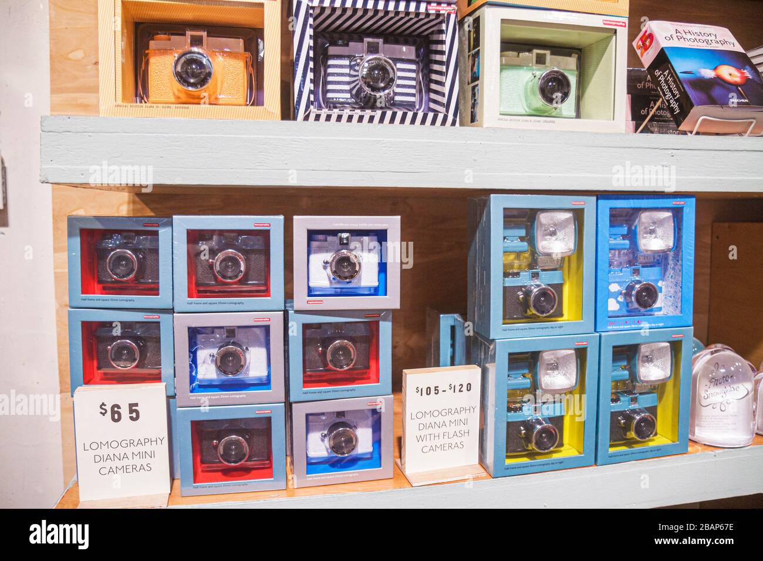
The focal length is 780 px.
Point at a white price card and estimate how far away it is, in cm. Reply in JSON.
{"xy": [121, 441], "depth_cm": 99.0}
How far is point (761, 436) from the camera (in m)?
1.185
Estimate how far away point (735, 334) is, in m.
1.374
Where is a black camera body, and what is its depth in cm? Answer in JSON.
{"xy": [235, 442], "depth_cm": 101.2}
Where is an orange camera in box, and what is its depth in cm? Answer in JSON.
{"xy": [197, 70], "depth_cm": 98.9}
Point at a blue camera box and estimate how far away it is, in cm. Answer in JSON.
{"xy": [537, 402], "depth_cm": 108.8}
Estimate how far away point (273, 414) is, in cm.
101.3
